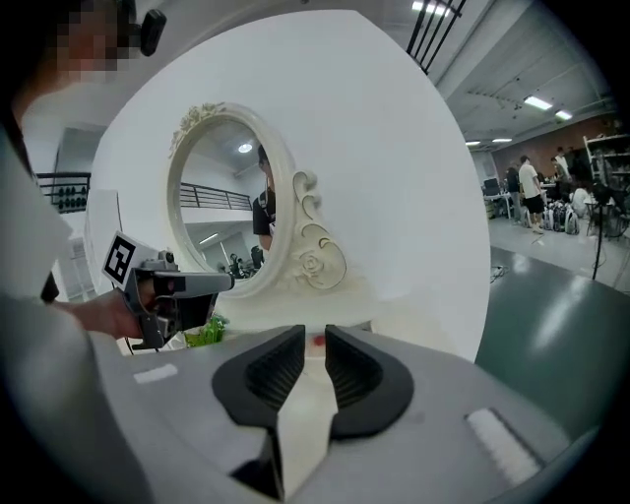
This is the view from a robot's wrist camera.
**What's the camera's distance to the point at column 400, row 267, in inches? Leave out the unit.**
14.2

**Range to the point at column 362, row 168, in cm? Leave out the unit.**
32.8

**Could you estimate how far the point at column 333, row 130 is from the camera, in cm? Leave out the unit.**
31.6

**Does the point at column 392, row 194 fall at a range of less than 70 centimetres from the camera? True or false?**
True

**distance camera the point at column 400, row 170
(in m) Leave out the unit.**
0.320

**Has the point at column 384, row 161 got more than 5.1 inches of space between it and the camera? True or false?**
True

